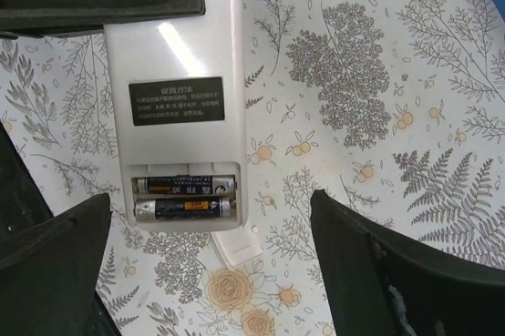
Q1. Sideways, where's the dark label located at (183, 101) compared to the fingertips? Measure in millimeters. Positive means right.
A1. -10

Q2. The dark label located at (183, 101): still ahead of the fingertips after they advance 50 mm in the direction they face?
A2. no

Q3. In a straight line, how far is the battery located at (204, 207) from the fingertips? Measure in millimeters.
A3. 4

